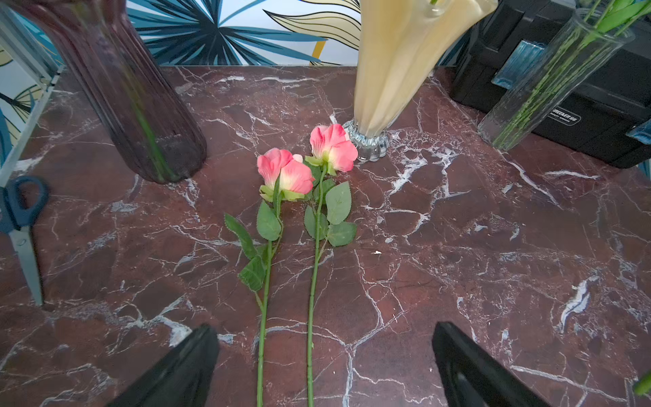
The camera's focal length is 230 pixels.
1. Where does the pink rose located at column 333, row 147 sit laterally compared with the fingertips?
Right by 13 millimeters
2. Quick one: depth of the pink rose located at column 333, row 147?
344 millimeters
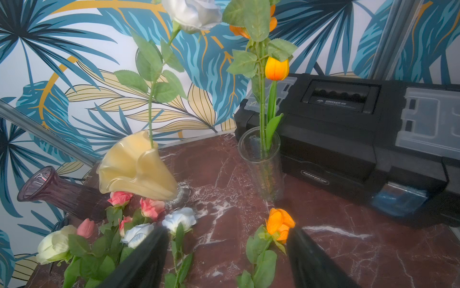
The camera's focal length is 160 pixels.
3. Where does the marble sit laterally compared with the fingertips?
Right by 307 millimeters
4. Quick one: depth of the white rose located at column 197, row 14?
187 millimeters
